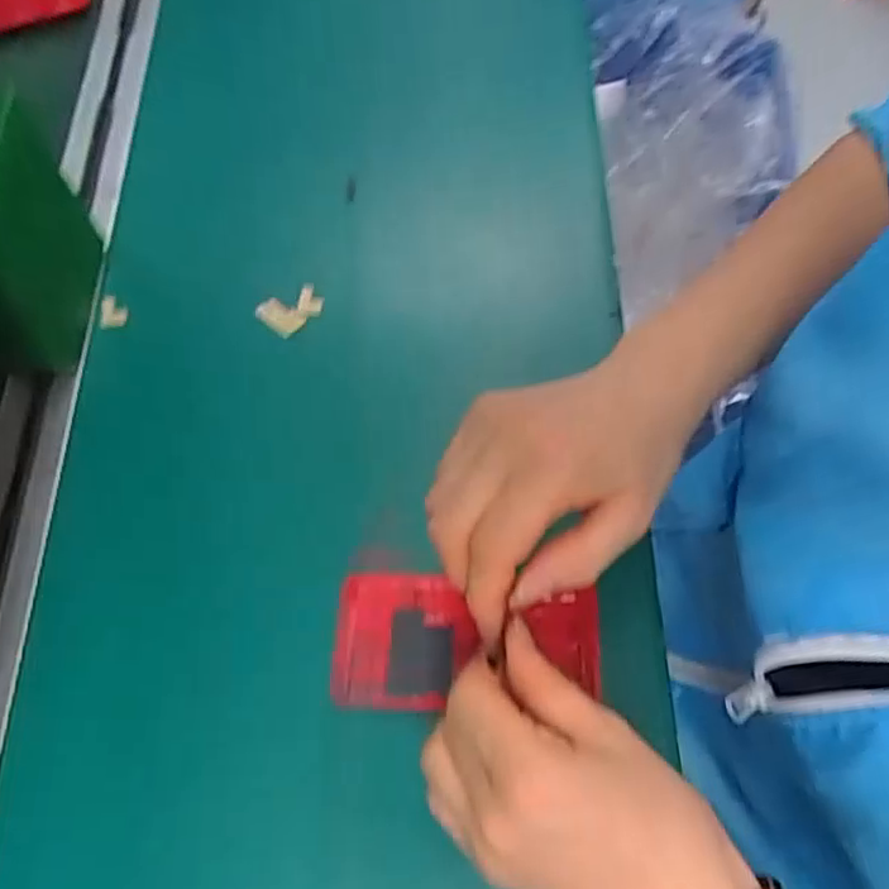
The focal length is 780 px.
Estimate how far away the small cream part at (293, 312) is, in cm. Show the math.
Edge pixels: (265, 328), (314, 288)
Physical span ≈ 3.7 cm
Span in pixels = √((314 − 265)² + (328 − 288)²) = 63 px
Depth = focal length × physical span / span in pixels = 780 × 3.7 / 63 = 45.8 cm
